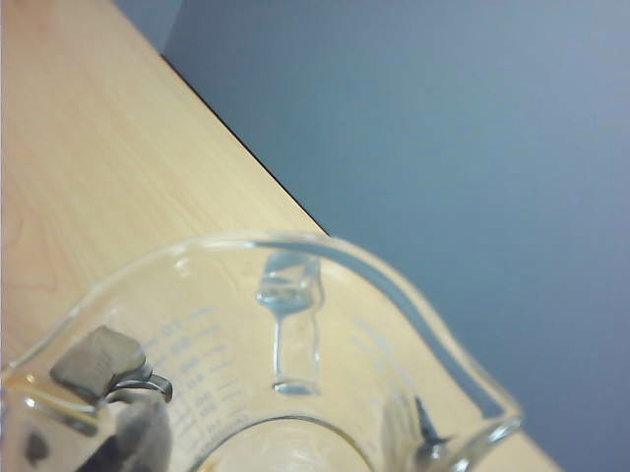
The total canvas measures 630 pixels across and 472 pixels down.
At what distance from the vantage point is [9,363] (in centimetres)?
31.7

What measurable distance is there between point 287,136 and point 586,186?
509 millimetres

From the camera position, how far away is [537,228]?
647 millimetres

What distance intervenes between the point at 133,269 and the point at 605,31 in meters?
0.618

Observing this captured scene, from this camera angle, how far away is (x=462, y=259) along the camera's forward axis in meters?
0.720

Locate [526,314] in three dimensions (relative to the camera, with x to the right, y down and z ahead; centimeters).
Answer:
(31.3, 12.2, 68.6)

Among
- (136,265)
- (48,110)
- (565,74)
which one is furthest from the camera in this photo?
(565,74)

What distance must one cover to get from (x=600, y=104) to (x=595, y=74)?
0.128 feet

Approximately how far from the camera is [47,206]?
437mm

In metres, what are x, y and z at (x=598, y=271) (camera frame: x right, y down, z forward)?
(0.382, 0.051, 0.619)

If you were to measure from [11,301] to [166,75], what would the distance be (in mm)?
528

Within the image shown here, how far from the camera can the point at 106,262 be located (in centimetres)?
42.6

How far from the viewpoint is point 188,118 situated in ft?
2.303

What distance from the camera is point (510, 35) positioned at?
615 millimetres

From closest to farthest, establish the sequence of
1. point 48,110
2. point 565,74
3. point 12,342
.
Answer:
point 12,342 < point 48,110 < point 565,74

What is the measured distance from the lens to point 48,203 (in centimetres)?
44.0

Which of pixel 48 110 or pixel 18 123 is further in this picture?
pixel 48 110

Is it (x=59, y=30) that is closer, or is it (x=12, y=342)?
(x=12, y=342)

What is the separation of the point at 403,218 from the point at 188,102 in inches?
15.94

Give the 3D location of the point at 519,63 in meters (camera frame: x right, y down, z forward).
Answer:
(0.271, -0.234, 0.615)

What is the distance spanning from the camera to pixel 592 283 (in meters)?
0.626

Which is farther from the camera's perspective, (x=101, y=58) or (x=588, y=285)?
(x=101, y=58)

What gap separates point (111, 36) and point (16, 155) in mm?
393
